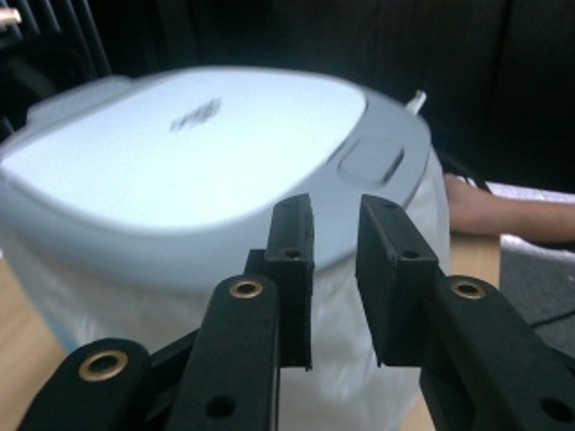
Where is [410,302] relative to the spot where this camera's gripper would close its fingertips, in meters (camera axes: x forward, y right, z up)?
(-0.036, 0.012, -0.010)

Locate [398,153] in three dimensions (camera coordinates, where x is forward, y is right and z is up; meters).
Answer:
(0.176, 0.050, 0.028)

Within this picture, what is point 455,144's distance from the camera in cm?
121.2

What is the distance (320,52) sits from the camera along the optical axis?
1.243m

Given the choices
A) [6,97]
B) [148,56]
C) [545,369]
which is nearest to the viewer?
[545,369]

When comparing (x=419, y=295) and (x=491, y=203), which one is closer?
(x=419, y=295)

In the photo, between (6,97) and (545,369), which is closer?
(545,369)

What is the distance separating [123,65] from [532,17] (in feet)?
4.711

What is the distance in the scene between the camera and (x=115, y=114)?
0.730ft

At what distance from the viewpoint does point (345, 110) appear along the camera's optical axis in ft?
0.694

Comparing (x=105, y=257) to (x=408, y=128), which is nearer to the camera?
(x=105, y=257)

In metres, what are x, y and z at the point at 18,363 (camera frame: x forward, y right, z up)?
(0.395, -0.268, -0.148)

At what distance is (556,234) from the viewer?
415 mm

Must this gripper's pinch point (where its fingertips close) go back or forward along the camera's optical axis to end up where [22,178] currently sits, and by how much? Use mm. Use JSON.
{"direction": "forward", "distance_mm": 59}

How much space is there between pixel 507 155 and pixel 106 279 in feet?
4.192

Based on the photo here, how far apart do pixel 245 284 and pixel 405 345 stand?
0.118 feet

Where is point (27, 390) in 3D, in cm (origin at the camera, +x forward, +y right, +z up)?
(37.0, -24.3, -16.5)

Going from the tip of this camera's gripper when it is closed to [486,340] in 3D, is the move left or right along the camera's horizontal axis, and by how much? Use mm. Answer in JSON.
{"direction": "right", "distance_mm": 17}

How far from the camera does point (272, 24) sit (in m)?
1.270

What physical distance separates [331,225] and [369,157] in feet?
0.159

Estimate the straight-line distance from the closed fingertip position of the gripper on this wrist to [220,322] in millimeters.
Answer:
56

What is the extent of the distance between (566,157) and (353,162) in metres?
1.220

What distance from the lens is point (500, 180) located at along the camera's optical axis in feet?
3.994

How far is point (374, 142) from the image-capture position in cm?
18.3

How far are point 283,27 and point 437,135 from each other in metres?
0.605

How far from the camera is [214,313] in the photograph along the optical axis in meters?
0.065

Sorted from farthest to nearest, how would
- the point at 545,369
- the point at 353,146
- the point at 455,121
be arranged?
the point at 455,121 → the point at 353,146 → the point at 545,369
